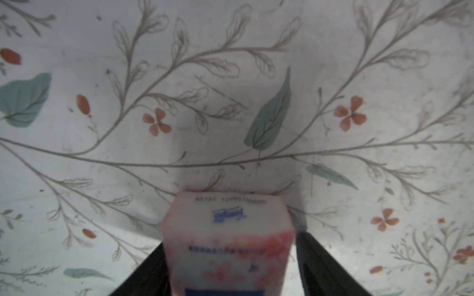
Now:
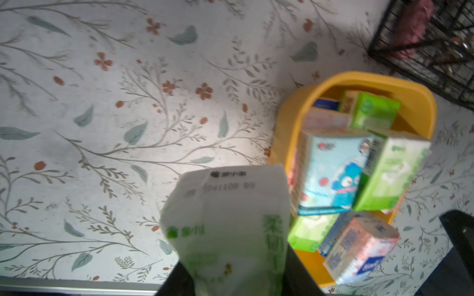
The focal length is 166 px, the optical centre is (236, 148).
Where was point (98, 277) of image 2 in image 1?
out of view
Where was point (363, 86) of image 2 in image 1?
out of view
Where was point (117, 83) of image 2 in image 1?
[389, 248]
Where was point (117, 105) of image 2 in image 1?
[372, 271]
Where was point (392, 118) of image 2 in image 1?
out of view
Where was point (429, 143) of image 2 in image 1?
out of view
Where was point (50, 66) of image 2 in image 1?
[309, 225]
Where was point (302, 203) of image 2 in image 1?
out of view
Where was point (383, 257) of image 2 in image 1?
out of view
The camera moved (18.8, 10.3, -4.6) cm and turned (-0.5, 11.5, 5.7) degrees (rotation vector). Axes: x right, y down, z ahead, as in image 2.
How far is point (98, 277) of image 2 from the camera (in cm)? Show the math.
Same point in image 1: out of view, so can't triangulate
Depth: about 22.3 cm
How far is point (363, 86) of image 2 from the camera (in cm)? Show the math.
Same point in image 1: out of view, so can't triangulate
Depth: about 15.6 cm
